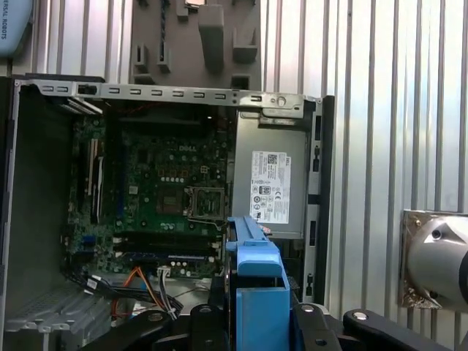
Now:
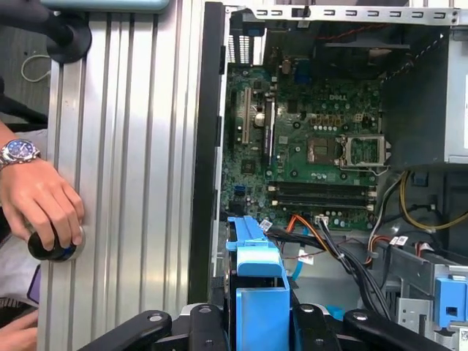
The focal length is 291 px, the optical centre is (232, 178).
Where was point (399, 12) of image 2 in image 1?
[182, 92]
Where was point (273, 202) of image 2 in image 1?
[117, 254]
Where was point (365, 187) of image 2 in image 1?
[212, 237]
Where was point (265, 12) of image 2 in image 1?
[51, 88]
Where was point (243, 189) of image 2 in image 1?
[92, 239]
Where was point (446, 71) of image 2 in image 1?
[236, 146]
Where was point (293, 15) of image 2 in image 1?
[80, 92]
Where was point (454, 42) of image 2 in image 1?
[242, 119]
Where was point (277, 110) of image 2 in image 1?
[128, 159]
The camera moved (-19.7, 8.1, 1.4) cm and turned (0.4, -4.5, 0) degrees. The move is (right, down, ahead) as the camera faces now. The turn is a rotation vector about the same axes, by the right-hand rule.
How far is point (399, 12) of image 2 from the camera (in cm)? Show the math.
Match in image 1: (182, 92)
Lens distortion: small
With the camera's turn undone = (182, 92) rotated by (-0.4, 4.5, 0) degrees = (205, 95)
Parallax in x = 205 - 399 = -194 px
Pixels from centre = 205 - 232 = -27 px
Depth = (focal length * move right - pixels from centre * move ahead) / parallax = (291 * (-19.7) - (-27) * 1.4) / (-194) = (-5732.7 - (-37.8)) / (-194) = -5694.9 / (-194) = 29.4 cm
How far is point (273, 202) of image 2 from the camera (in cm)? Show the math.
Match in image 1: (117, 254)
Lens distortion: small
With the camera's turn undone = (117, 254) rotated by (-0.4, 4.5, 0) degrees = (142, 254)
Parallax in x = 142 - 273 = -131 px
Pixels from centre = 142 - 232 = -90 px
Depth = (focal length * move right - pixels from centre * move ahead) / parallax = (291 * (-19.7) - (-90) * 1.4) / (-131) = (-5732.7 - (-126)) / (-131) = -5606.7 / (-131) = 42.8 cm
